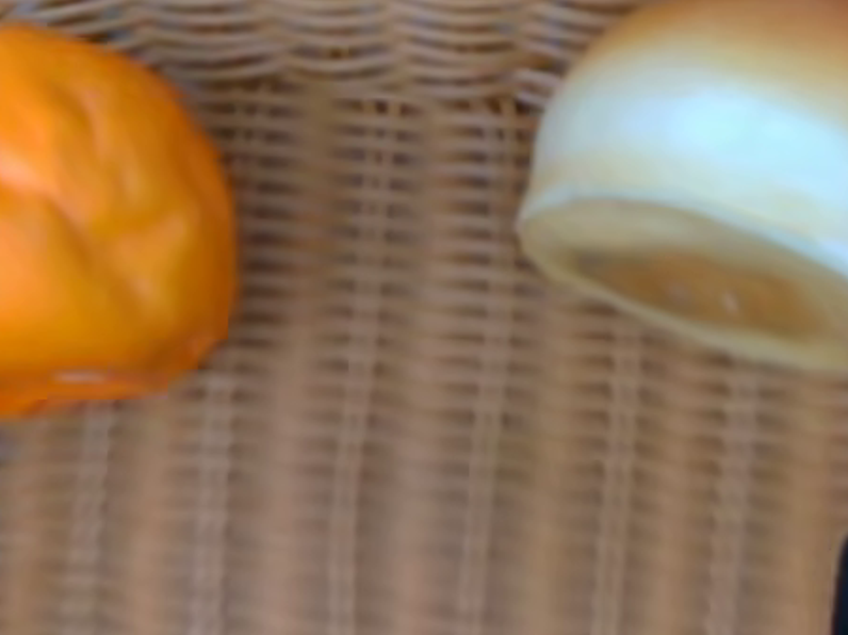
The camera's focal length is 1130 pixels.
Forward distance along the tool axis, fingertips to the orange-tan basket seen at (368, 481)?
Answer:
9.4 cm
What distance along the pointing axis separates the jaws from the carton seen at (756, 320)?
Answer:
I don't see the carton anywhere in the frame.
